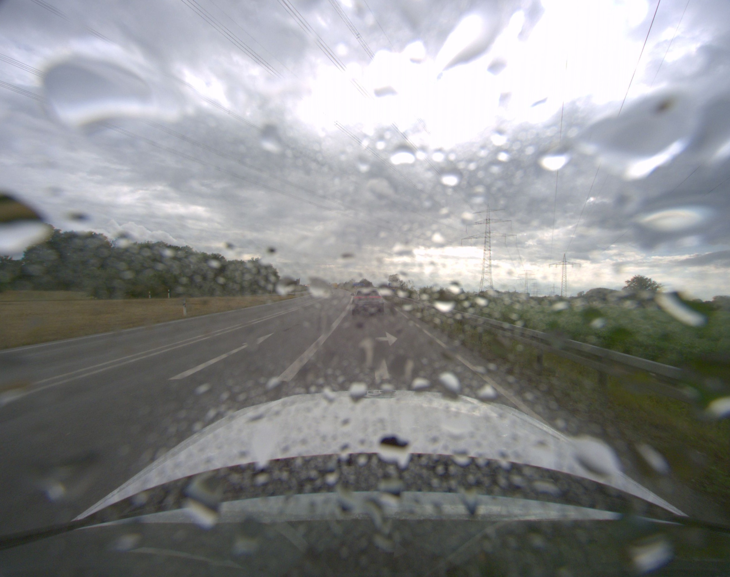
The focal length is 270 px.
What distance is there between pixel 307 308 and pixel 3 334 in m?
13.3

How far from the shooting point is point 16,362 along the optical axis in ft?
19.6

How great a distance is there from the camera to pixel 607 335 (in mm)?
22544

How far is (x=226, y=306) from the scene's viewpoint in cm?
2352

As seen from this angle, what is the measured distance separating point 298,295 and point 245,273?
36073 mm

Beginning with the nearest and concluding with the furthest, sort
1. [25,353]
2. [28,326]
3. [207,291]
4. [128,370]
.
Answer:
[128,370]
[25,353]
[28,326]
[207,291]

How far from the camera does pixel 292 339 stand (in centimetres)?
820

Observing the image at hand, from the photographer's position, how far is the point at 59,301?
27038 millimetres

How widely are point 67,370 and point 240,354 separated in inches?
116

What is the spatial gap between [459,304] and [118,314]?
64.9ft

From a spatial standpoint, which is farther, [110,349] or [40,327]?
[40,327]

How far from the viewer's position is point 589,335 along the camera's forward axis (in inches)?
962

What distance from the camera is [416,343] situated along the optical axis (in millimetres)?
7310

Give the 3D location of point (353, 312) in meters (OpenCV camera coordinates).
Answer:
(-0.84, 1.28, 13.92)

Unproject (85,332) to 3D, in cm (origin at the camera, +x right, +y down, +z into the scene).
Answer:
(-1040, 164, 999)

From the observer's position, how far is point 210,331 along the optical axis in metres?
9.75

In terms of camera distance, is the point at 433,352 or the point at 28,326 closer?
the point at 433,352

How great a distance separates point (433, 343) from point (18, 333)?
1503 centimetres

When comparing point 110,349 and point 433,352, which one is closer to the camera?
point 433,352

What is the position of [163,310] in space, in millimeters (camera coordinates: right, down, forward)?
(-14000, 1604, 18529)

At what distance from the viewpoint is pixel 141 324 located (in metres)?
11.9

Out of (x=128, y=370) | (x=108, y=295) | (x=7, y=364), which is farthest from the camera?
(x=108, y=295)

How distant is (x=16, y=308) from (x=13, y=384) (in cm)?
2393
